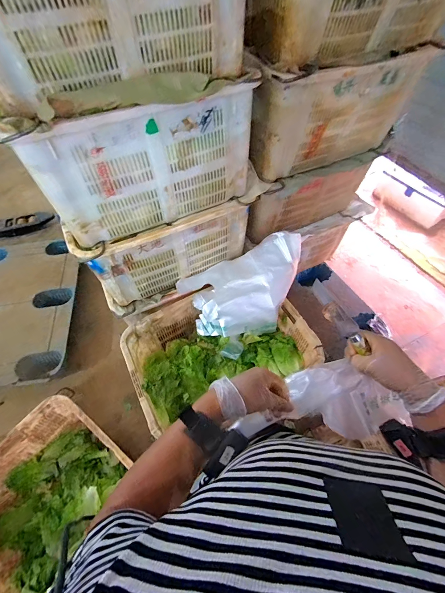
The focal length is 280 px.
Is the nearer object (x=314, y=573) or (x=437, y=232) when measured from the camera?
(x=314, y=573)

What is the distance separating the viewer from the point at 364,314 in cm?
144.8

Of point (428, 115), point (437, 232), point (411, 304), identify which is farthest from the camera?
point (437, 232)

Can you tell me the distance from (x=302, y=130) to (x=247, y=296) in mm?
586

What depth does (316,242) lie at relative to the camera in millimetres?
1426

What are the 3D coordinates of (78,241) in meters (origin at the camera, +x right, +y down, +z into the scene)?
(-0.448, -0.172, 0.870)

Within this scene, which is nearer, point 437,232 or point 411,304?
point 411,304

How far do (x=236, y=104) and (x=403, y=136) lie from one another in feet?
4.559

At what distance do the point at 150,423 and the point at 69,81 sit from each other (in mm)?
922

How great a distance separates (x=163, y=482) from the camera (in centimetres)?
35.1

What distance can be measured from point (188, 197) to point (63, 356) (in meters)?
1.108

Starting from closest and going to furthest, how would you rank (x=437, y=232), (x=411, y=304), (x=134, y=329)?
(x=134, y=329) → (x=411, y=304) → (x=437, y=232)

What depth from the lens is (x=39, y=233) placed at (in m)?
2.172

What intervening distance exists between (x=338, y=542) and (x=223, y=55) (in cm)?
90.3

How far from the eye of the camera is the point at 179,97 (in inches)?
25.33

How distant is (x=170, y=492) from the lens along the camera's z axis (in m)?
0.350

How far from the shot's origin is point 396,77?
89.9 cm

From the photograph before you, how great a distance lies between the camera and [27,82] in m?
0.579

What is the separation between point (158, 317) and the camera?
1132mm

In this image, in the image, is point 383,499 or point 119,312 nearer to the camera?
point 383,499

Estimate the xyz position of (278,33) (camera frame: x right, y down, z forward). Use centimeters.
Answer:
(14.0, -65.9, 70.2)

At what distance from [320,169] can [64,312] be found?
149.3 centimetres

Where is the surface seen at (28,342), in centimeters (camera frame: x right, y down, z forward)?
(-104.4, 24.5, 150.2)
